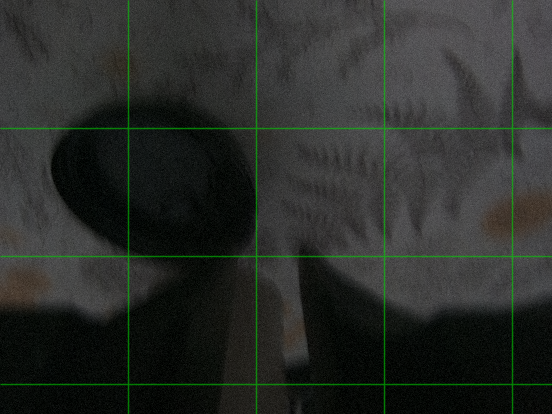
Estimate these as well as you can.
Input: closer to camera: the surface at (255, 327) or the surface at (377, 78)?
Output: the surface at (377, 78)
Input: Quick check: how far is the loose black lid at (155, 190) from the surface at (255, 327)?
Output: 10.8 cm
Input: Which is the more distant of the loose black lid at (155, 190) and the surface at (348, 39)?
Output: the loose black lid at (155, 190)
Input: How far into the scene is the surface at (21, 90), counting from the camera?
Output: 14.4 cm
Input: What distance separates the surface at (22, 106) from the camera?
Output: 14.9 cm
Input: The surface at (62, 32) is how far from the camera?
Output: 12.8 cm
